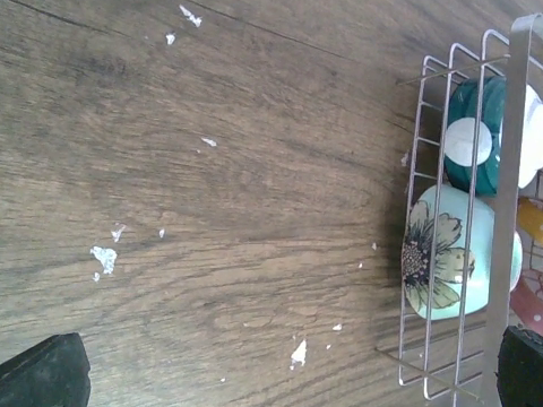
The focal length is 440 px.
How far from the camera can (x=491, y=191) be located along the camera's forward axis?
38.4 centimetres

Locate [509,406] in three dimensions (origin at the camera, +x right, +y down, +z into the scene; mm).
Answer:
(49, 42, 88)

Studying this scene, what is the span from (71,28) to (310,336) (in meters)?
0.249

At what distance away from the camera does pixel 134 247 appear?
236 mm

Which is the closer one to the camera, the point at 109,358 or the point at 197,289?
the point at 109,358

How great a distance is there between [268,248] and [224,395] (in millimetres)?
96

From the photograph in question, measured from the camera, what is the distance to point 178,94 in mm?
247

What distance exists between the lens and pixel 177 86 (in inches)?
9.69

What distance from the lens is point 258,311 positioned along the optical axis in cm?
29.4

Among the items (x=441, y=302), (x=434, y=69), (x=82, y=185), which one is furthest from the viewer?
(x=434, y=69)

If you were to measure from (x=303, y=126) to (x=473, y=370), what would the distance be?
392mm

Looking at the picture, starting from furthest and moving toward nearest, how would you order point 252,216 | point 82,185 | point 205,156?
point 252,216, point 205,156, point 82,185

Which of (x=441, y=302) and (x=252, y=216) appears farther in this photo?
(x=441, y=302)

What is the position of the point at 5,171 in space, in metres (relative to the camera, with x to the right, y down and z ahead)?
(-0.115, -0.014, 0.195)

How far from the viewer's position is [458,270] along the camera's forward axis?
33.1 cm

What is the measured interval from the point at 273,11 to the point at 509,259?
0.740 ft

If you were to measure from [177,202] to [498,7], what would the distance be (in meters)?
0.484

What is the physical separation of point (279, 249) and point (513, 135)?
0.176m

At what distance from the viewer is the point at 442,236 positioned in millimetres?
342

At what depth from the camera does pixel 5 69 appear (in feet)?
0.632

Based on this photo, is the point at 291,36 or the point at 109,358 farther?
the point at 291,36

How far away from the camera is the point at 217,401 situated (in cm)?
27.7

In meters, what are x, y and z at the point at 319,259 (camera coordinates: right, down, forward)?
(0.036, 0.042, 0.331)
